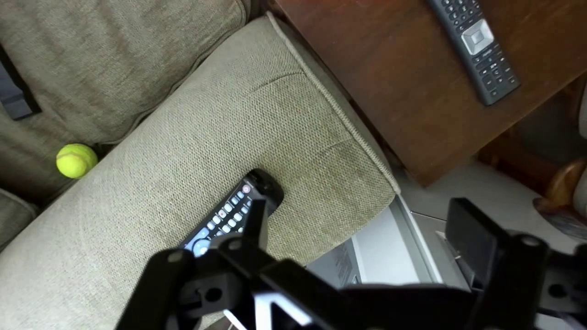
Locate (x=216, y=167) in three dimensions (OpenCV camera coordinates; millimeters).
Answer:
(-89, 1, 378)

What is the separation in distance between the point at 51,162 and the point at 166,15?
0.34 m

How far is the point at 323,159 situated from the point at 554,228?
1.877 feet

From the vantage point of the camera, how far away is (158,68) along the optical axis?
0.59 m

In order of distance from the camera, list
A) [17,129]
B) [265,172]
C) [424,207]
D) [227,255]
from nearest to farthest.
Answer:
[227,255] → [265,172] → [424,207] → [17,129]

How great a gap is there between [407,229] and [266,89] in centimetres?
25.0

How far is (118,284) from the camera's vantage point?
16.12 inches

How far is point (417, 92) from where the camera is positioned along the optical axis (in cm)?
46.8

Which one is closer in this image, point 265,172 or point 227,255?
point 227,255

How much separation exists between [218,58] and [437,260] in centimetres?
38.9

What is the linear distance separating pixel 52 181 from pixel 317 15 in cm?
55.7

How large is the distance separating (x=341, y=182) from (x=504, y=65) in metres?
0.27

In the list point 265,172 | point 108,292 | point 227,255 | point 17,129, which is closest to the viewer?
point 227,255

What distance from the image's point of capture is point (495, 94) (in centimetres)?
45.1

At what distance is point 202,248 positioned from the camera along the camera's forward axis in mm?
367

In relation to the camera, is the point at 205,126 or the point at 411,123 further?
the point at 411,123

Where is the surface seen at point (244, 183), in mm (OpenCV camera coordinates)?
(-54, 17, 356)

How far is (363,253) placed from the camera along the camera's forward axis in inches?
19.42

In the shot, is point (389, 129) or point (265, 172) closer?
point (265, 172)

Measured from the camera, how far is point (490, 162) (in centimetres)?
87.4

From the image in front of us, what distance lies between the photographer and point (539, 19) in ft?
1.44

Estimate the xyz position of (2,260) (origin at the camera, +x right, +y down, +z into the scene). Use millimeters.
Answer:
(-432, 138, 496)

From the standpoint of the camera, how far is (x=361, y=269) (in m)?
0.48
